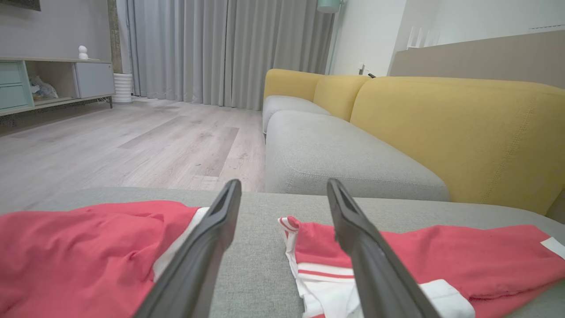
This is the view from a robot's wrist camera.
(1) In terms of distance from the camera, does the spot at 79,280 exceed the low cabinet at 53,84?
(a) No (b) Yes
Solution: a
(2) Out of the spot at 230,93 and the spot at 293,148, which one is the farther away?
(a) the spot at 293,148 (b) the spot at 230,93
Solution: b
(3) Which of the two, the spot at 99,80 or the spot at 190,58, is further from the camera?
(a) the spot at 99,80 (b) the spot at 190,58
Solution: b
